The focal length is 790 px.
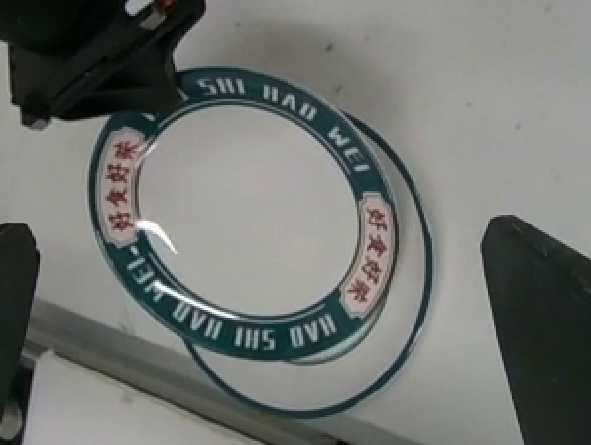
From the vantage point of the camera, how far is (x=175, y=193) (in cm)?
46.3

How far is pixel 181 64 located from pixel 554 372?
0.442m

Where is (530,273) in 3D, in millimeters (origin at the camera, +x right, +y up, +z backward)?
(36, -8, -123)

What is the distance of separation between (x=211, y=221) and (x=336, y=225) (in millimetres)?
80

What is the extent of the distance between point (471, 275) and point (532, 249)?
0.303m

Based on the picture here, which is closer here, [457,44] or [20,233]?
[20,233]

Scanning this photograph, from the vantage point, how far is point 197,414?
0.509m

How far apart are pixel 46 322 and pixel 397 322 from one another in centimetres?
27.7

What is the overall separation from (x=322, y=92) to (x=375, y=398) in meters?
0.177

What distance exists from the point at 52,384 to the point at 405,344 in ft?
0.895

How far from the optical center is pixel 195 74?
412mm

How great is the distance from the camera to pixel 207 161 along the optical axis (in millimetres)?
452

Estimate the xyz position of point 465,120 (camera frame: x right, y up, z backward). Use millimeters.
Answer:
(91, 55, -421)

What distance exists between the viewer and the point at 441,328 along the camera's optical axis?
1.404 feet

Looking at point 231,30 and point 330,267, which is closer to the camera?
point 330,267

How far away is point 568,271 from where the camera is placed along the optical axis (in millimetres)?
111

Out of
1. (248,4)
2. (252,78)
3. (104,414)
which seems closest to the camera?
(252,78)

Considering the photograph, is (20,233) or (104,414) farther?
(104,414)

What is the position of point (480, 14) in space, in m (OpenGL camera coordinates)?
(0.101, 0.112, -0.417)

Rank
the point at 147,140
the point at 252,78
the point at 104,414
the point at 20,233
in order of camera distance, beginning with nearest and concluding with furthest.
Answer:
the point at 20,233 < the point at 252,78 < the point at 147,140 < the point at 104,414

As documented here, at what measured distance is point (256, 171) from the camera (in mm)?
451

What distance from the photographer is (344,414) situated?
0.457 metres

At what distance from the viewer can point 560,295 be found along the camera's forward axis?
110 millimetres
